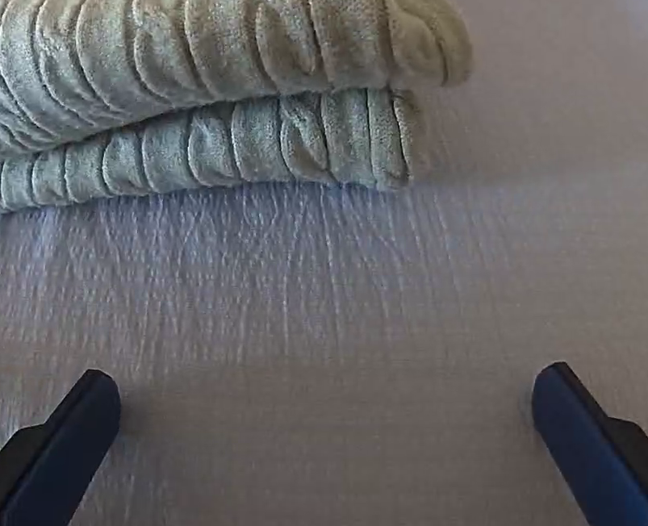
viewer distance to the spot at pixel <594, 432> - 80 mm
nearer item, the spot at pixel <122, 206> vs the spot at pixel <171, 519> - the spot at pixel <171, 519>
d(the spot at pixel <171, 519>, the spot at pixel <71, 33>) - 111 mm
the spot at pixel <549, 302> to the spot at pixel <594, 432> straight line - 51 mm
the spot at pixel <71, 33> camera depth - 92 mm
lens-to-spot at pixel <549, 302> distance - 126 mm
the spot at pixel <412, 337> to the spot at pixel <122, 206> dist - 95 mm
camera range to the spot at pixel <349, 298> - 129 mm
